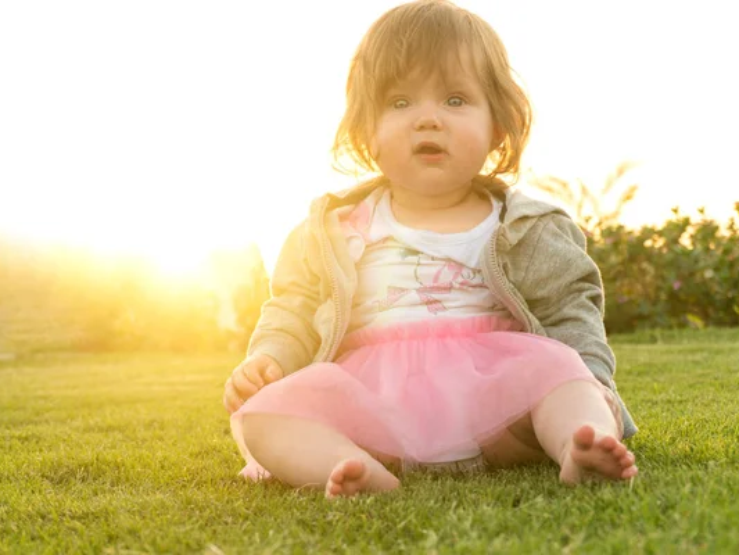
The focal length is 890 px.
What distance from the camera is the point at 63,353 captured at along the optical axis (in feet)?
30.0

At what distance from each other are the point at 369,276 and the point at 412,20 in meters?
0.71

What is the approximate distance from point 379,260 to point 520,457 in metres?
0.69

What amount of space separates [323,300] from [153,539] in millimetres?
1048

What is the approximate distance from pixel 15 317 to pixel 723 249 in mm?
6915

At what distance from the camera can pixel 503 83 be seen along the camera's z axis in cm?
248

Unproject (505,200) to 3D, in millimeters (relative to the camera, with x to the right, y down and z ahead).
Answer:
(398, -226, 2617)

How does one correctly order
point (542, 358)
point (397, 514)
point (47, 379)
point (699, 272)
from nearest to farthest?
point (397, 514), point (542, 358), point (47, 379), point (699, 272)

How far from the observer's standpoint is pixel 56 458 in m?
2.79

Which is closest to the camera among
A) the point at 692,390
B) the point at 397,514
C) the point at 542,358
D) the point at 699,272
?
the point at 397,514

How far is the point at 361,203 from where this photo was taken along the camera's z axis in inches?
106

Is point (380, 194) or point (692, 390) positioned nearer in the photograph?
point (380, 194)

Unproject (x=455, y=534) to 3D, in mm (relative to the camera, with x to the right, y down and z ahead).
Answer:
(137, 411, 1427)

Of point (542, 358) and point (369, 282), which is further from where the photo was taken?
point (369, 282)

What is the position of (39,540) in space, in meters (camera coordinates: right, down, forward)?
(-0.64, 0.51, 1.74)

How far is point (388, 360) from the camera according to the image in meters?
2.26

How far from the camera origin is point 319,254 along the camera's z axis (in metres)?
2.52

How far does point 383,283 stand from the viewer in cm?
247

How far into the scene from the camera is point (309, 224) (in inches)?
102

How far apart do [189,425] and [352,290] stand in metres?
1.60

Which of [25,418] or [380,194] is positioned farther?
[25,418]

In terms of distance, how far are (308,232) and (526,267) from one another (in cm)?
63

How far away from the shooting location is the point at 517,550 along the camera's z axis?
131 cm
